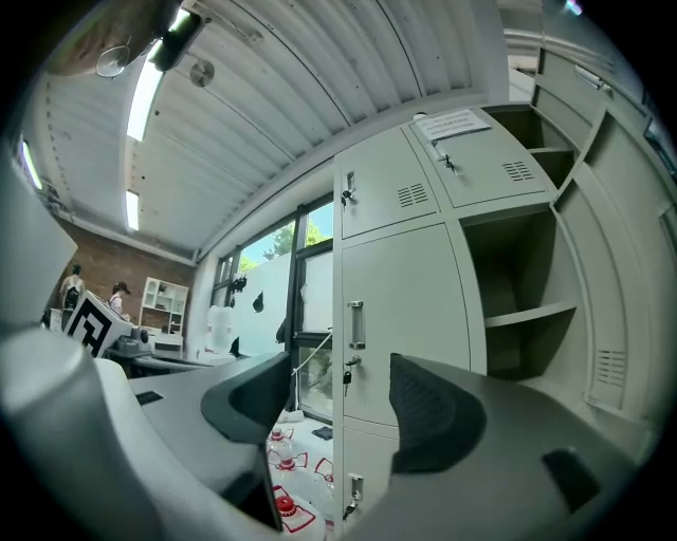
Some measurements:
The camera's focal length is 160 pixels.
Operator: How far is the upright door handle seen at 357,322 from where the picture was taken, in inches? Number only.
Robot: 13.9
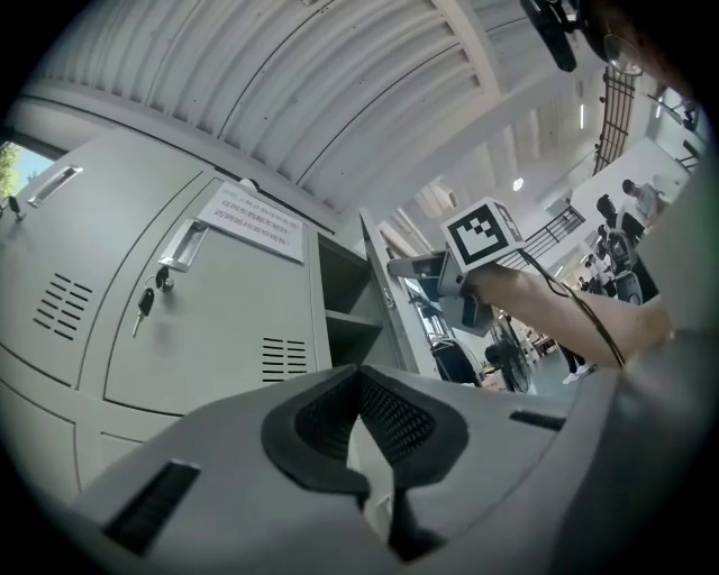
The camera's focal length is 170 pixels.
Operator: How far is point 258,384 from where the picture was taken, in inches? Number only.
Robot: 6.8
